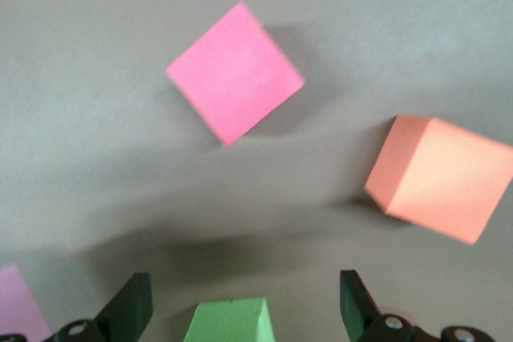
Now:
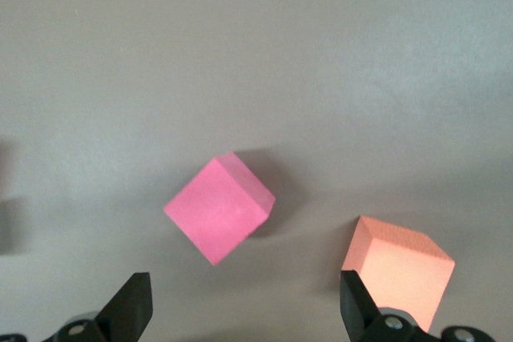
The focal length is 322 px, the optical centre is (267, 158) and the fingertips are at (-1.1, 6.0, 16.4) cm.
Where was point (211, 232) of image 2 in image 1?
[227, 101]
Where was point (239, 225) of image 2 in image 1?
[264, 94]
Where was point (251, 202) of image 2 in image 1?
[283, 65]
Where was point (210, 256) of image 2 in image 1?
[224, 133]
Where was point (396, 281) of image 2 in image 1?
[451, 174]
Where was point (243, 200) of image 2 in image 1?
[272, 62]
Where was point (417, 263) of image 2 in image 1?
[480, 152]
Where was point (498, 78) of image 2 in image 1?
out of view
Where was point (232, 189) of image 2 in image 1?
[260, 46]
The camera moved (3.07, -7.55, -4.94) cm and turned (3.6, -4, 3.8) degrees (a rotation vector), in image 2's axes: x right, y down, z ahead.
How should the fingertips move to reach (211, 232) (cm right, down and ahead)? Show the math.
Match in image 1: (227, 101)
Lens distortion: small
Corrected for the turn = (227, 101) rotated by (-3.6, 4, -3.8) degrees = (247, 124)
Disparity in y = 124 - 232 = -108 px
Pixels from centre = 124 - 158 = -34 px
Depth = (focal length × move down - pixels from centre × move ahead) / disparity = (322 × (-7.55) - (-34) × (-4.94)) / (-108) = (-2431.1 - 167.96) / (-108) = -2599.06 / (-108) = 24.1 cm
Right of the camera = (x - centre x) × depth / focal length = (211 - 267) × 24.1 / 322 = -4.2 cm
Down from the camera = (y - centre y) × depth / focal length = (232 - 158) × 24.1 / 322 = 5.5 cm
Offset = (right, down, depth) - fingertips = (-4.2, 5.5, 24.1) - (-1.1, 6.0, 16.4) = (-3.1, -0.5, 7.7) cm
Would closing now pinch that exact spot? no
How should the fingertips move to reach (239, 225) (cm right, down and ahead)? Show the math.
Match in image 1: (264, 94)
Lens distortion: small
Corrected for the turn = (264, 94) rotated by (-3.6, 4, -3.8) degrees = (283, 114)
Disparity in y = 114 - 225 = -111 px
Pixels from centre = 114 - 158 = -44 px
Depth = (focal length × move down - pixels from centre × move ahead) / disparity = (322 × (-7.55) - (-44) × (-4.94)) / (-111) = (-2431.1 - 217.36) / (-111) = -2648.46 / (-111) = 23.9 cm
Right of the camera = (x - centre x) × depth / focal length = (239 - 267) × 23.9 / 322 = -2.1 cm
Down from the camera = (y - centre y) × depth / focal length = (225 - 158) × 23.9 / 322 = 5.0 cm
Offset = (right, down, depth) - fingertips = (-2.1, 5.0, 23.9) - (-1.1, 6.0, 16.4) = (-1.0, -1.0, 7.5) cm
Would closing now pinch that exact spot? no
